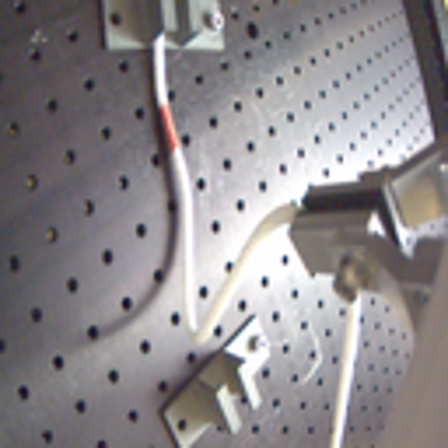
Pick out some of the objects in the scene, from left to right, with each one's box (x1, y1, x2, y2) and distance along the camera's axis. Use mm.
1. metal bracket: [102, 0, 224, 52]; 213 mm
2. metal bracket: [161, 318, 270, 448]; 239 mm

